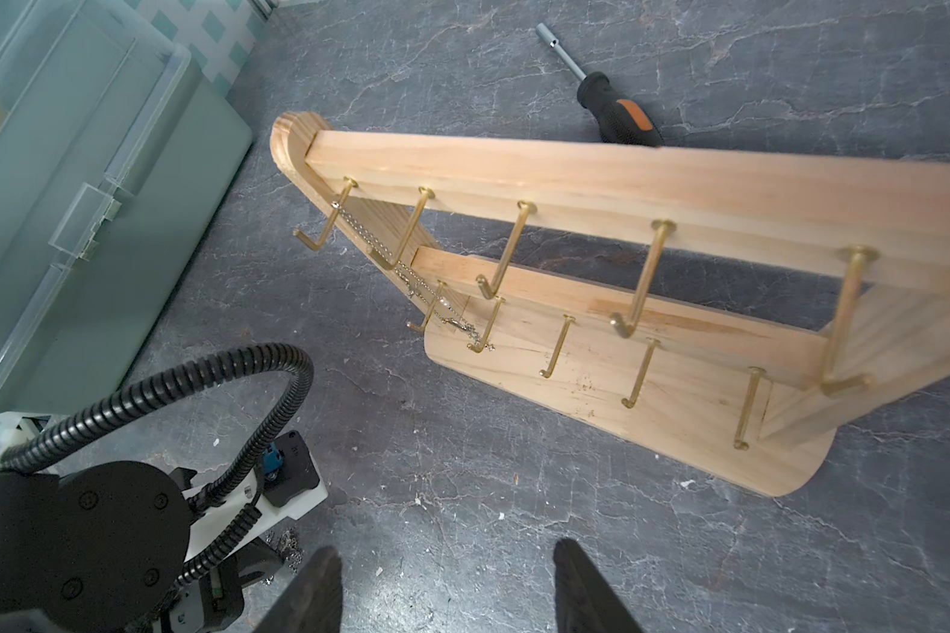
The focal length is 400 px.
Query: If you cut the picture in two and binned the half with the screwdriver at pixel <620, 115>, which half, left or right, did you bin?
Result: right
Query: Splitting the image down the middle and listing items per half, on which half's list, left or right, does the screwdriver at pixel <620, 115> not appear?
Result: left
